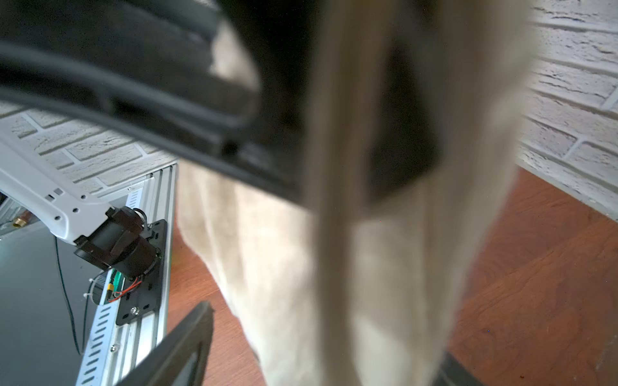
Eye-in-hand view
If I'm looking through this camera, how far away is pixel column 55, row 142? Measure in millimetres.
Around 535 millimetres.
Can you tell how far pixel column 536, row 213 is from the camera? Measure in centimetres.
Around 36.2 centimetres.
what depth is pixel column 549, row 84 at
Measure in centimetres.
Around 37.8 centimetres.
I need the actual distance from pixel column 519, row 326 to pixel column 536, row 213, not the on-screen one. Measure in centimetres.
Around 19.2 centimetres.
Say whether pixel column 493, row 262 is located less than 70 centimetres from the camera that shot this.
Yes.
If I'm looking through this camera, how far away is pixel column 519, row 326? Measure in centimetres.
Around 27.4 centimetres.
